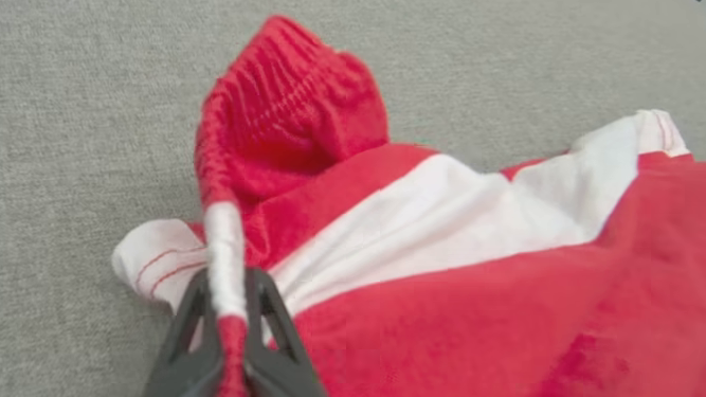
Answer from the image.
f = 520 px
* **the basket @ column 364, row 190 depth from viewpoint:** no basket visible
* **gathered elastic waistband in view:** true
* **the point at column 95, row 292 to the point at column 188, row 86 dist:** 0.095 m
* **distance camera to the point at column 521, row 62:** 0.312 m
